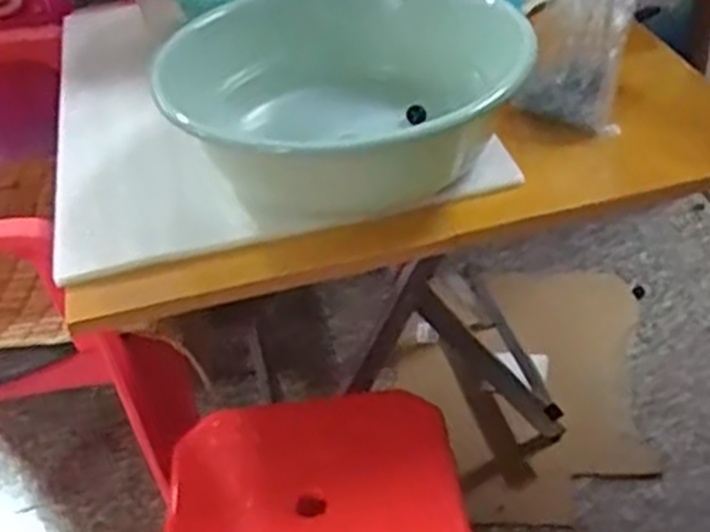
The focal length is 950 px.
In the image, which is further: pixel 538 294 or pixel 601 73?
pixel 538 294

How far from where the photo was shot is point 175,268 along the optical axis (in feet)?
2.442

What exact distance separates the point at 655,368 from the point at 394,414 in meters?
0.597

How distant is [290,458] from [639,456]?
536 millimetres

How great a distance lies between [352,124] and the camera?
35.40 inches

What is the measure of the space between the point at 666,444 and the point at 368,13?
0.674 meters

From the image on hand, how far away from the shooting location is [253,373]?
137.0 centimetres

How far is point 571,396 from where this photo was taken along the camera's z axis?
49.29 inches

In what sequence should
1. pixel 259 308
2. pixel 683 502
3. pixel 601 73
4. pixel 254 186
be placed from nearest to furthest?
pixel 254 186 → pixel 601 73 → pixel 683 502 → pixel 259 308

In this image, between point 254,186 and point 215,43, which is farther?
point 215,43

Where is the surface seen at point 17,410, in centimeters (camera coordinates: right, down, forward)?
(-48.4, 20.7, 139.1)

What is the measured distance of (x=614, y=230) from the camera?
1.557 meters

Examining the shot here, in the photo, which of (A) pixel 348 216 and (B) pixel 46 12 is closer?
(A) pixel 348 216

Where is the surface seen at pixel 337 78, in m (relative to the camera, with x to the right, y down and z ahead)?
(-0.017, -0.177, 0.893)

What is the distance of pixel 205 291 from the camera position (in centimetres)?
70.8

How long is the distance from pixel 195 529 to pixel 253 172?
0.305 meters

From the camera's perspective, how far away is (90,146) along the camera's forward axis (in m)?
0.863

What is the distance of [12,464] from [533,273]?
2.651 ft

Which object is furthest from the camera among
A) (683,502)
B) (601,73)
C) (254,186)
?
(683,502)

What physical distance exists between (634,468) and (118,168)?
723 mm

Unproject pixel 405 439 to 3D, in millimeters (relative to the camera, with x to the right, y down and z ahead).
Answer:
(44, 149, 826)

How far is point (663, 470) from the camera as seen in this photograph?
3.822ft

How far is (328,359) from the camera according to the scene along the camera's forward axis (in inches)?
56.54
